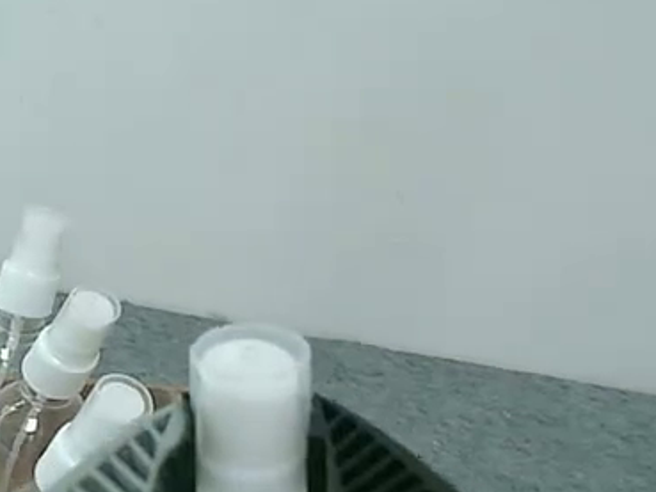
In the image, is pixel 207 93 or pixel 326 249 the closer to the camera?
pixel 207 93

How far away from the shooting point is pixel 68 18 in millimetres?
474

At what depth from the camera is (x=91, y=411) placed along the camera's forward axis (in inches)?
9.14

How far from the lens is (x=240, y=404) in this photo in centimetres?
12.2

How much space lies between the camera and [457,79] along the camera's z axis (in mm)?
574

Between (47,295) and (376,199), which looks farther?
(376,199)

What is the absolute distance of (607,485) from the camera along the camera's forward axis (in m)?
0.62

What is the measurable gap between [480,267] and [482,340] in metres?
0.08

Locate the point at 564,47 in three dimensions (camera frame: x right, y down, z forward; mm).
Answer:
(168, -141, 588)

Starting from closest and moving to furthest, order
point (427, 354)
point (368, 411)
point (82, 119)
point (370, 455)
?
point (370, 455) → point (82, 119) → point (368, 411) → point (427, 354)

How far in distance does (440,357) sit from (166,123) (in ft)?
1.07

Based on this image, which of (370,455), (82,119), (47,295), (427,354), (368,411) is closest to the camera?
(370,455)

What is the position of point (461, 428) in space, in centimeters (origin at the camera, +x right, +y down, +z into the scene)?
(10.2, 14.0, 60.8)

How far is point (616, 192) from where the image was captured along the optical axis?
668mm

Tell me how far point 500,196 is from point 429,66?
0.13m

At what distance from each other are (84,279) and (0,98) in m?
0.14

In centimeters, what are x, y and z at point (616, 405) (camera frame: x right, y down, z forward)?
(27.3, 15.2, 76.5)

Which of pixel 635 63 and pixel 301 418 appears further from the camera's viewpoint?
pixel 635 63

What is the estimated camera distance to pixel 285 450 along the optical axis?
127 millimetres

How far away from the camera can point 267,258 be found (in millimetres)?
598

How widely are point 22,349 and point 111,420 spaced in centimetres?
11.1

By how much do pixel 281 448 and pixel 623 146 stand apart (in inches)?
22.99

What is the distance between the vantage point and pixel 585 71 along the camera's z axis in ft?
1.98
